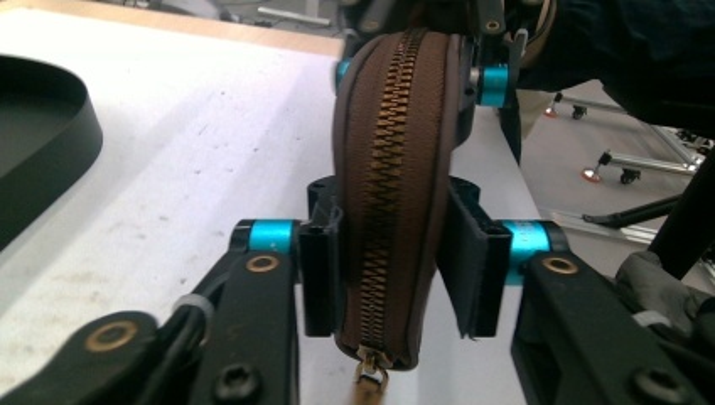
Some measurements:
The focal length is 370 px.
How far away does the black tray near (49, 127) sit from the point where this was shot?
Maybe 23.9cm.
